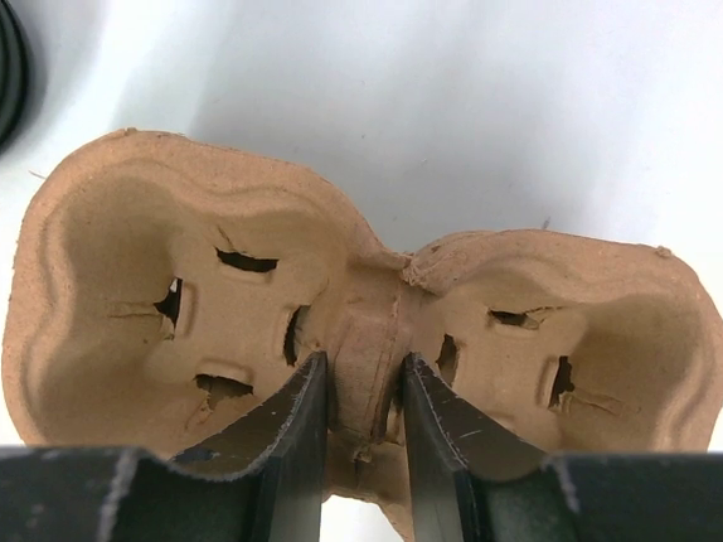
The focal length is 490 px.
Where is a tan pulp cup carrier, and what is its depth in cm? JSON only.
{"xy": [185, 270], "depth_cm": 16.7}
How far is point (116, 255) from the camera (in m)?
0.15
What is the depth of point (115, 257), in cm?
15.0
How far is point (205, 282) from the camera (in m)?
0.17
